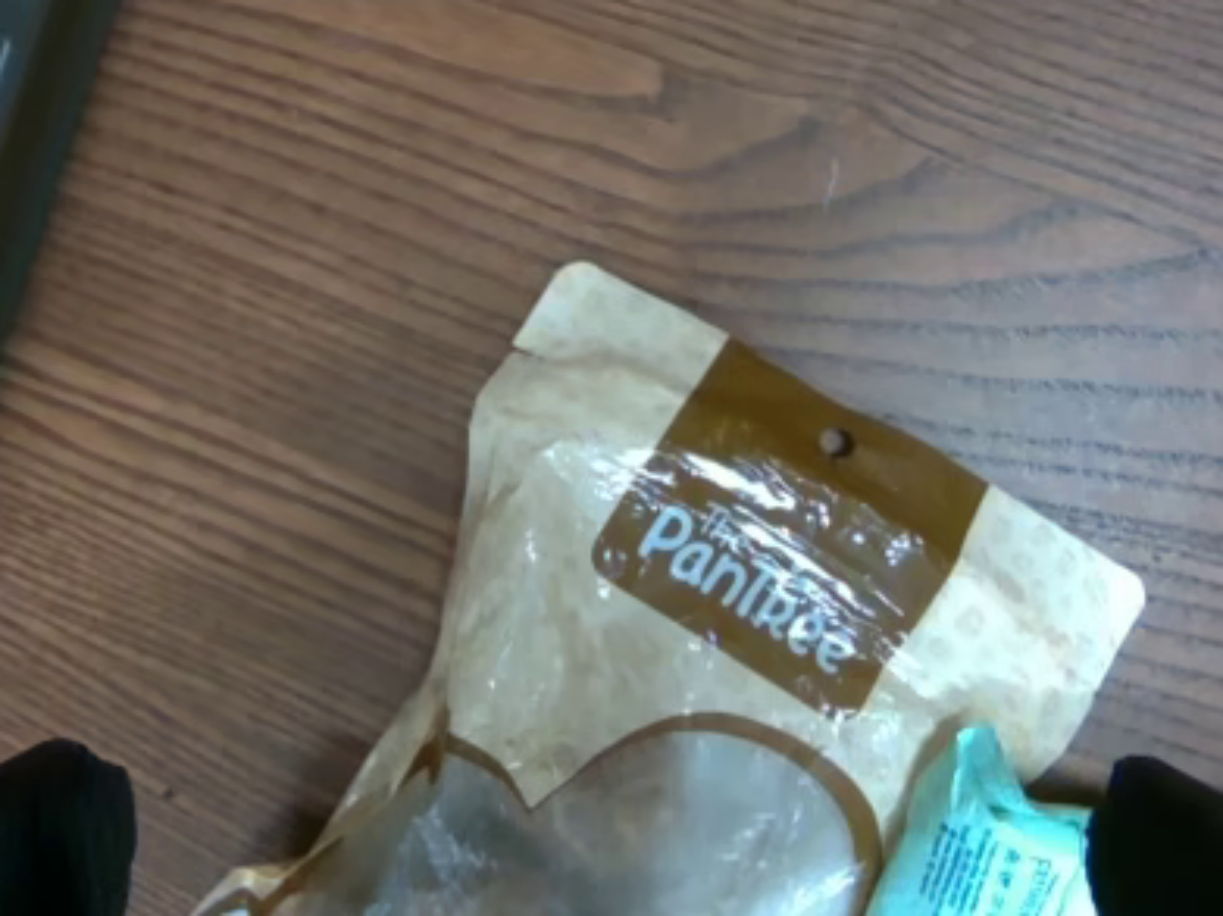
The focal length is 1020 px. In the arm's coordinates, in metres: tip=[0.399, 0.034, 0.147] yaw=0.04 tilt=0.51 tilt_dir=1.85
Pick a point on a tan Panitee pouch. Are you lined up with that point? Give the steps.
Tan Panitee pouch: pixel (761, 598)
Where the gripper would land: (672, 622)
Gap right in the picture ≈ 0.019 m
Gap up in the picture ≈ 0.005 m
Picture right, in the arm's axes = (cos(yaw), sin(yaw)) = (cos(0.04), sin(0.04)) = (0.999, 0.040)
Picture up, in the arm's axes = (-sin(yaw), cos(yaw)) = (-0.040, 0.999)
Move = gap right × picture right + gap up × picture up = 0.019 × (0.999, 0.040) + 0.005 × (-0.040, 0.999) = (0.019, 0.006) m
New position = tip + move = (0.399, 0.034) + (0.019, 0.006) = (0.418, 0.040) m
Length of the move = √(0.019² + 0.006²) = 0.01992 m
Lined up (within 0.02 m)? 0.01992 < 0.02, so yes
